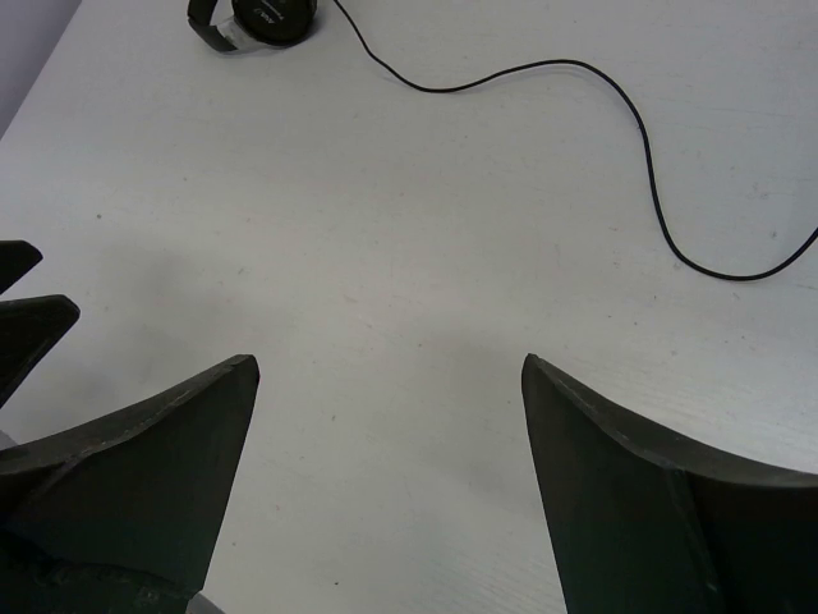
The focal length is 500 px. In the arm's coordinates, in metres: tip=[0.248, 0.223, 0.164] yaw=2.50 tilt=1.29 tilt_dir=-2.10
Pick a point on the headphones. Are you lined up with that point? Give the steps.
Headphones: pixel (269, 22)
Where the gripper would land if lowered vertically: (500, 437)
Error right in the picture ≈ -0.165 m
Error up in the picture ≈ 0.348 m
Picture right, in the arm's axes = (cos(yaw), sin(yaw)) = (cos(2.50), sin(2.50)) = (-0.801, 0.598)
Picture up, in the arm's axes = (-sin(yaw), cos(yaw)) = (-0.598, -0.801)
Move = error right × picture right + error up × picture up = -0.165 × (-0.801, 0.598) + 0.348 × (-0.598, -0.801) = (-0.076, -0.377) m
Target = tip + move = (0.248, 0.223) + (-0.076, -0.377) = (0.172, -0.154) m
Length of the move = √((-0.076)² + (-0.377)²) = 0.385 m
Lined up (within 0.02 m)? 0.385 ≥ 0.02, so no
